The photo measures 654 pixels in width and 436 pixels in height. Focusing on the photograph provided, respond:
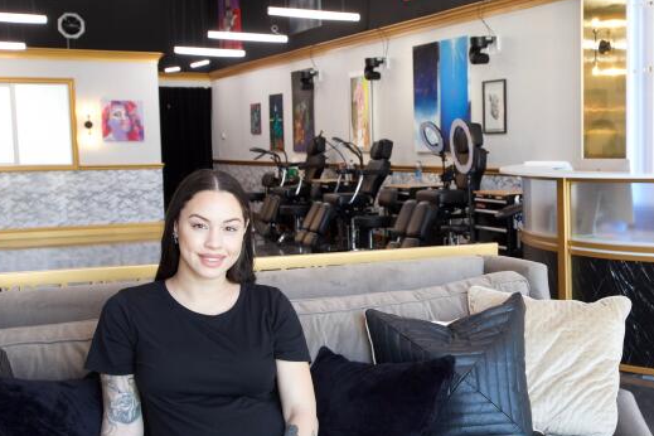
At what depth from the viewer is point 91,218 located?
1217 cm

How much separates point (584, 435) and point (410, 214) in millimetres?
6801

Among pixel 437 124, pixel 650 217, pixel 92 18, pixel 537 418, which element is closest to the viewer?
pixel 537 418

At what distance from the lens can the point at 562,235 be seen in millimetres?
5509

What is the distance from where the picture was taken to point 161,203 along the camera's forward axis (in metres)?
13.0

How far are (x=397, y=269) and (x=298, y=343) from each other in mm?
973

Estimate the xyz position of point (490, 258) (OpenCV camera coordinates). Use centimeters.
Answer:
(62, 16, 338)

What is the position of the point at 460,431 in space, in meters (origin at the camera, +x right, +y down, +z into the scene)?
(0.37, 0.60, 2.47)

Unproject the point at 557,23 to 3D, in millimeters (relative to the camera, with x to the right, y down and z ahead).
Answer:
(2368, -1997, 9101)

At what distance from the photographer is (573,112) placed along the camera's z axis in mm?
8913

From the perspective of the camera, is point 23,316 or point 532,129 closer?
point 23,316

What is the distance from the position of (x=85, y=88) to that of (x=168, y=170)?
28.1 feet

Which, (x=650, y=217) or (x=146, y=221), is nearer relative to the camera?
(x=650, y=217)

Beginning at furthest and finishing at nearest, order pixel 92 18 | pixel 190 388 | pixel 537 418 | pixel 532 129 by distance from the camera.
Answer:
1. pixel 92 18
2. pixel 532 129
3. pixel 537 418
4. pixel 190 388

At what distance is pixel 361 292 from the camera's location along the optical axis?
3079 millimetres

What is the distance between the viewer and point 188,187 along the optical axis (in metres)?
2.23

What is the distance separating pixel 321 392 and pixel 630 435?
38.1 inches

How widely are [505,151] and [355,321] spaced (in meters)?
7.73

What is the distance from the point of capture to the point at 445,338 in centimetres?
258

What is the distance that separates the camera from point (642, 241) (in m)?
5.03

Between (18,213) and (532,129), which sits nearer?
(532,129)

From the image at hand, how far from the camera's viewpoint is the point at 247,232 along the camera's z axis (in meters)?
2.28

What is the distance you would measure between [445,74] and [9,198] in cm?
559
